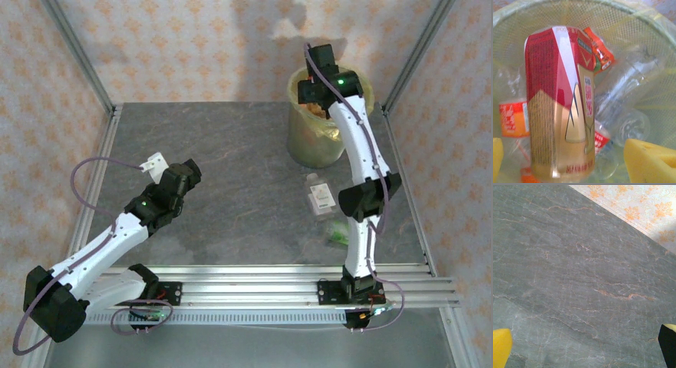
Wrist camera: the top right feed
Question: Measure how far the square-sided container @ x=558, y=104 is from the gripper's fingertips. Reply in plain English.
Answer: The square-sided container @ x=558, y=104 sits 4.3 cm from the gripper's fingertips.

